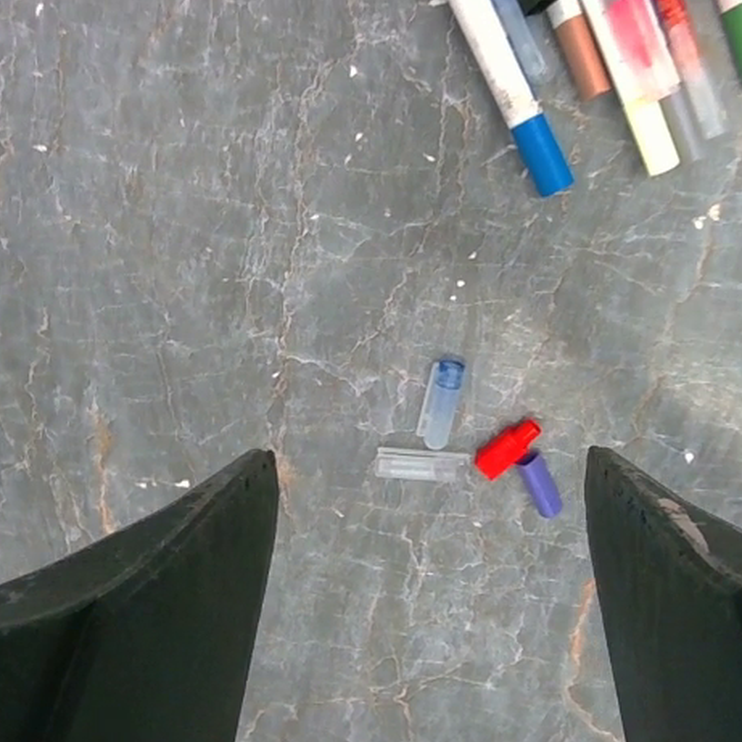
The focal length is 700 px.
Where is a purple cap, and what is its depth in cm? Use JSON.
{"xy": [533, 467], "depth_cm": 32.4}
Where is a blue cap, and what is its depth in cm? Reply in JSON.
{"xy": [543, 155], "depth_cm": 27.9}
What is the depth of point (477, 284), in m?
0.31
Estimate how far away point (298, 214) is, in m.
0.32
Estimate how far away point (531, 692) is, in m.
0.38
